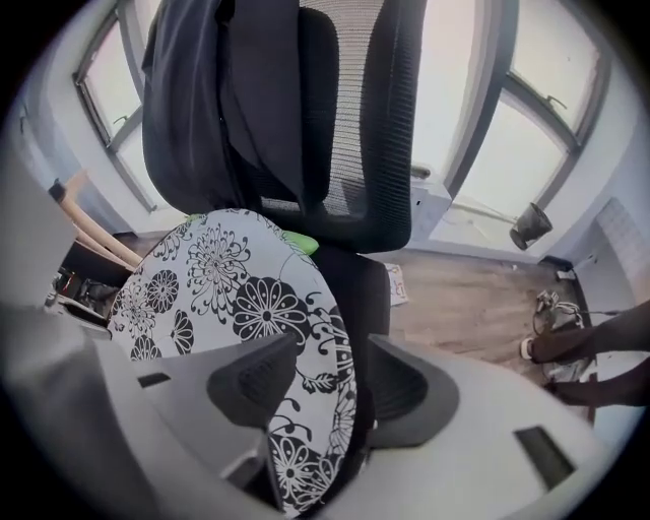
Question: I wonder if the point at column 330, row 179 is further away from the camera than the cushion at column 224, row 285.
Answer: No.

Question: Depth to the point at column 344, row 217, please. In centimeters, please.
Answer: 15.4 centimeters.

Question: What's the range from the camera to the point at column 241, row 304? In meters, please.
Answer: 0.144 meters.

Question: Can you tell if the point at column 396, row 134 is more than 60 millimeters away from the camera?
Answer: Yes.

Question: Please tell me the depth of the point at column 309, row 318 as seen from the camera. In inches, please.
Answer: 4.9 inches.

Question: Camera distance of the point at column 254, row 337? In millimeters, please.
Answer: 137 millimeters.

